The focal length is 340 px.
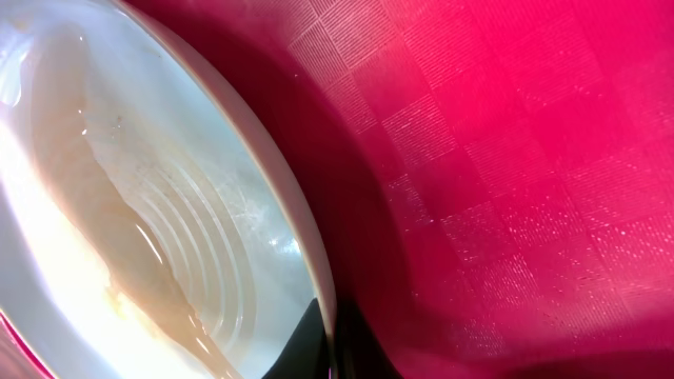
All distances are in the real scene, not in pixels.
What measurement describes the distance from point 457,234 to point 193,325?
0.344 feet

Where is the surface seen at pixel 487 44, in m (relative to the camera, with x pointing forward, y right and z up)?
(0.060, 0.027, 0.026)

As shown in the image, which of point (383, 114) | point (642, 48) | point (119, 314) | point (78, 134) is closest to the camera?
point (642, 48)

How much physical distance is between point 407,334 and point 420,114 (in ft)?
0.189

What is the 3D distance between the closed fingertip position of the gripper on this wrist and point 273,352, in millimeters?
33

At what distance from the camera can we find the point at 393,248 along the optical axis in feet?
0.272

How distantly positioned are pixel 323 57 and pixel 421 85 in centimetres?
2.2

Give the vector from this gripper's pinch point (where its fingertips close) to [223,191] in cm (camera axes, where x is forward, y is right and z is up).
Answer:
(0.2, -3.1, 3.4)

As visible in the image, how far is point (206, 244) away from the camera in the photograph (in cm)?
10.8

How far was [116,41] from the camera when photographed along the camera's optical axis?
0.305ft

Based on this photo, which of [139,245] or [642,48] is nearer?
[642,48]

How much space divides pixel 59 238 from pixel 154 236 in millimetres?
62

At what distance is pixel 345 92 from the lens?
0.075m

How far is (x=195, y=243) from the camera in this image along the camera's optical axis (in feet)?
0.361

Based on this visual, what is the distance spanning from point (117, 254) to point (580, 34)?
154 millimetres

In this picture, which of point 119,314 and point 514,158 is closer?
point 514,158

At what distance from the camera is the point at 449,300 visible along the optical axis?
8.2 centimetres

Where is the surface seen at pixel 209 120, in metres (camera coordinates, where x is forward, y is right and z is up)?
(0.090, -0.033, 0.018)

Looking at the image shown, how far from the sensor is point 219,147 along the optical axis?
9.2 centimetres

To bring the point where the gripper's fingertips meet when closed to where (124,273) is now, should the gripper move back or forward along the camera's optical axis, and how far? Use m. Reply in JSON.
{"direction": "forward", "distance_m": 0.039}

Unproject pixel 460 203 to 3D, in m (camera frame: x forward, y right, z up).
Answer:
(0.072, 0.027, -0.003)

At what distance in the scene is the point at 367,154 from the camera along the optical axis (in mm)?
77

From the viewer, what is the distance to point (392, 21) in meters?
0.066

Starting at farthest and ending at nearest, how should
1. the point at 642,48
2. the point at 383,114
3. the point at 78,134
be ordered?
the point at 78,134 > the point at 383,114 > the point at 642,48

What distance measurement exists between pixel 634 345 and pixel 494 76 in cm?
6.1

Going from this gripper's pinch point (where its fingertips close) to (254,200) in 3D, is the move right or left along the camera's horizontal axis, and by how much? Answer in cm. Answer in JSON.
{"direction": "left", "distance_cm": 2.1}

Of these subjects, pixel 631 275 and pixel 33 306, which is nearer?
pixel 631 275
